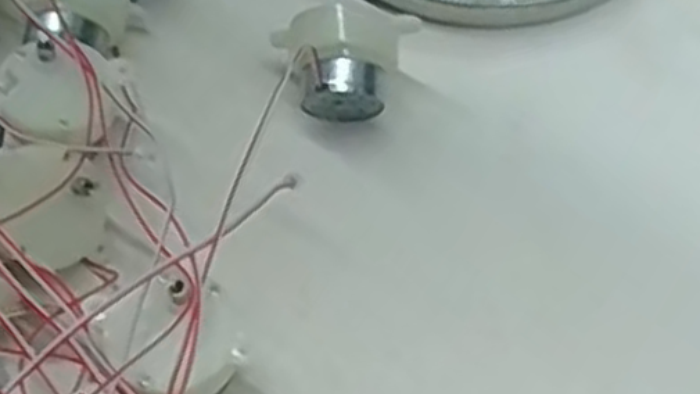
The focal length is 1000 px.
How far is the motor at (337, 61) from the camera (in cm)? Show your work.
Endpoints: (279, 31), (410, 31)
Actual size ≈ 3.8 cm
Apparent size = 410 - 279 = 131 px
Distance from the camera = focal length · actual size / apparent size = 1000 · 3.8 / 131 = 29.0 cm
